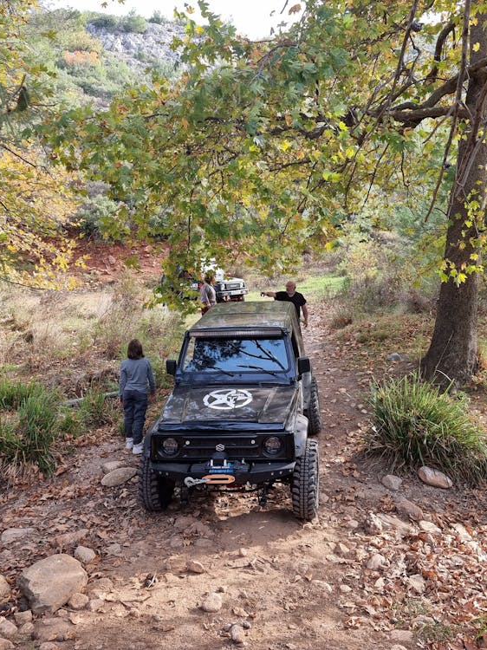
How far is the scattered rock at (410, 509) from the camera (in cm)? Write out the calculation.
Opposite edges: (395, 501), (422, 518)
Actual span ≈ 33.3 cm
Span in the image = √((422 - 395)² + (518 - 501)²) = 32 px
Focal length ≈ 500 px
Distance from the camera = focal length × actual span / span in the image = 500 × 33.3 / 32 = 520.3 cm
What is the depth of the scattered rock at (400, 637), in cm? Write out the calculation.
Opposite edges: (388, 636), (414, 636)
Actual span ≈ 17.2 cm
Span in the image = 414 - 388 = 26 px
Distance from the camera = focal length × actual span / span in the image = 500 × 17.2 / 26 = 330.8 cm
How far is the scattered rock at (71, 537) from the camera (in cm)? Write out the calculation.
Opposite edges: (53, 544), (87, 535)
Actual span ≈ 33.7 cm
Span in the image = √((87 - 53)² + (544 - 535)²) = 35 px
Distance from the camera = focal length × actual span / span in the image = 500 × 33.7 / 35 = 481.4 cm
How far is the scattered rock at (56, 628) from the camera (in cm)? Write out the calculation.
Opposite edges: (33, 631), (74, 629)
Actual span ≈ 28.5 cm
Span in the image = √((74 - 33)² + (631 - 629)²) = 41 px
Distance from the camera = focal length × actual span / span in the image = 500 × 28.5 / 41 = 347.6 cm
